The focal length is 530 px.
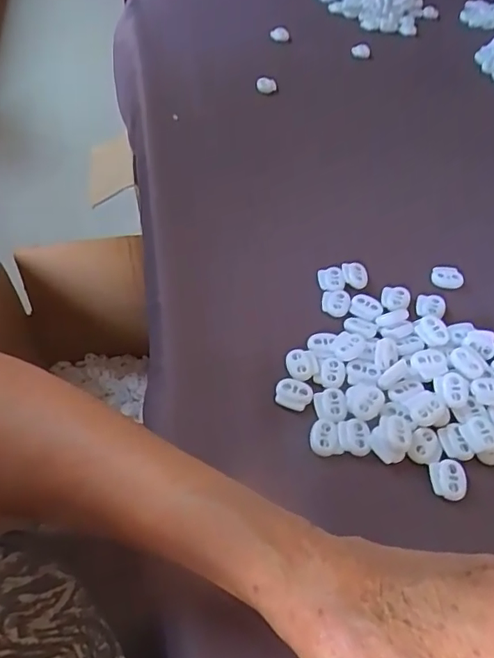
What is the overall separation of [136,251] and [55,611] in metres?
0.536

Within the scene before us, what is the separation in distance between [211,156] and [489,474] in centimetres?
46.4

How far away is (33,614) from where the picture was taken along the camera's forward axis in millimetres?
267

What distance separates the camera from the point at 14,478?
9.71 inches

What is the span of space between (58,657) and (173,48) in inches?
24.94

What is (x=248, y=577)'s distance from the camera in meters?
0.190

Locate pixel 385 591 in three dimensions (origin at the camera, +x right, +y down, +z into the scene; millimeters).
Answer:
(47, 88, 178)

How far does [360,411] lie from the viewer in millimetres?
310

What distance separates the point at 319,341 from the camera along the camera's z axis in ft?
1.134

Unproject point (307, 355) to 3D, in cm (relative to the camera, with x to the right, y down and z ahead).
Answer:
(3.8, 1.7, 33.9)

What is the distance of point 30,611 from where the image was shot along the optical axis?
26.7 cm

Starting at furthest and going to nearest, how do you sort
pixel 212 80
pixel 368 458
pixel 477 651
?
pixel 212 80
pixel 368 458
pixel 477 651

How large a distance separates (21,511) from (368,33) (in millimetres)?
664

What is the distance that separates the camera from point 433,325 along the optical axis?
13.77 inches

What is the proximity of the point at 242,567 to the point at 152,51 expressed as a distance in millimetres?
649

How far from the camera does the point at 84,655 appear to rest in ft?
0.851

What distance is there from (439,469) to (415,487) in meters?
0.018

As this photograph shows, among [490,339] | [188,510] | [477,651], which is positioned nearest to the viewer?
[477,651]

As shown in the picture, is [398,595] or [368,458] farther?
[368,458]

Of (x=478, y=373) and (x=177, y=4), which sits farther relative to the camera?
(x=177, y=4)

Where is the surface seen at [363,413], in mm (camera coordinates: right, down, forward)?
(68, 49, 310)

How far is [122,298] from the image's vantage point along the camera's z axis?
80.1 centimetres

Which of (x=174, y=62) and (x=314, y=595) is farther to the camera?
(x=174, y=62)
